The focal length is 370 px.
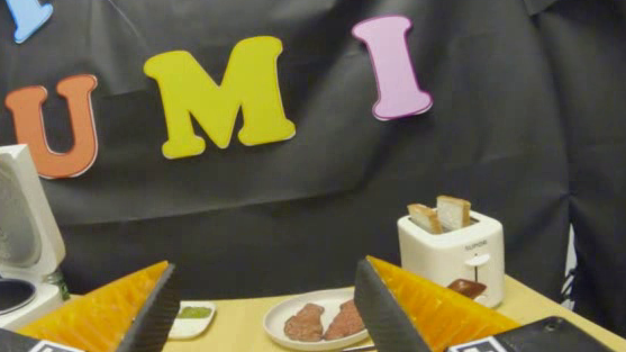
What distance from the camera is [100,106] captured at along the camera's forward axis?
821 millimetres

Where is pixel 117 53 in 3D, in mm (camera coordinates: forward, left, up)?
(817, 522, 365)

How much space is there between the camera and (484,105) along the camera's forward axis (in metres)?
0.885

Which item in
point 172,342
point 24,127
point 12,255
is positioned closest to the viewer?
point 12,255

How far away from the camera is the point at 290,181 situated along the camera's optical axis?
90.6 centimetres

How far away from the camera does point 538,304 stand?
0.465m

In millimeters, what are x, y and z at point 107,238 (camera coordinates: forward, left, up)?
(866, 550, -216)

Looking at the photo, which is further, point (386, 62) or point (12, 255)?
point (386, 62)

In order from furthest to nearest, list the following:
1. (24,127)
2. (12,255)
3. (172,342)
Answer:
(24,127)
(172,342)
(12,255)

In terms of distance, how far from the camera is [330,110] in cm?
89.6

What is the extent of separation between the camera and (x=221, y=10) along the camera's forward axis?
836 mm

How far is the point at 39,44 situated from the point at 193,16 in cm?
48.4

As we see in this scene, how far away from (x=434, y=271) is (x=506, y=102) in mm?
638

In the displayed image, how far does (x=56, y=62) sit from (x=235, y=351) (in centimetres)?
93.6

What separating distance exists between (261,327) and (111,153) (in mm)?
626

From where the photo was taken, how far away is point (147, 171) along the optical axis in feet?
2.876

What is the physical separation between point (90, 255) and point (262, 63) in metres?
0.767

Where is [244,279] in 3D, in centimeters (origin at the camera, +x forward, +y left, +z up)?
(91.8, 17.2, -31.7)

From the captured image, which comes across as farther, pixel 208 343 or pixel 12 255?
pixel 208 343

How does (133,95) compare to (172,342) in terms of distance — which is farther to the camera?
(133,95)

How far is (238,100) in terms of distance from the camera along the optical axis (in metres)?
0.875

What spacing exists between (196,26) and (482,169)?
0.877m

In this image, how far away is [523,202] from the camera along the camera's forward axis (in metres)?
0.888
